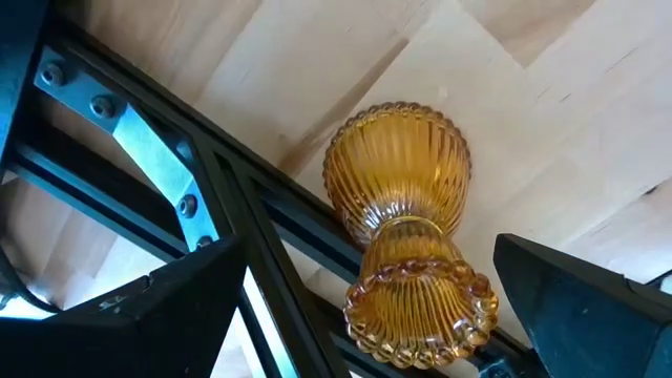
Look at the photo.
Checking: how far is the surface at column 98, row 108 from the surface at column 576, row 316? Use inches. No need to be exact.
7 inches
Checking: how far is the surface at column 270, row 142 from the surface at column 623, row 158? Use inches. No need to be exact.
7 inches
Checking: how far is the surface at column 107, row 117 from the surface at column 596, row 209? Use inches. No need to be exact.
10 inches
Is the surface at column 98, row 108 or the surface at column 576, row 316 the nearer one?
The surface at column 576, row 316
From this vantage point, how far off is the surface at column 107, row 117? Use inches. No need to be exact.
6 inches
depth from camera for the surface at column 270, row 142
Use inches. No need to be exact.
7 inches
From this vantage point, how far off is the surface at column 253, row 66? Use inches. No need to be exact.
6 inches
Would you say the surface at column 623, row 158 sits under 3 inches away from the camera? Answer yes or no.
No
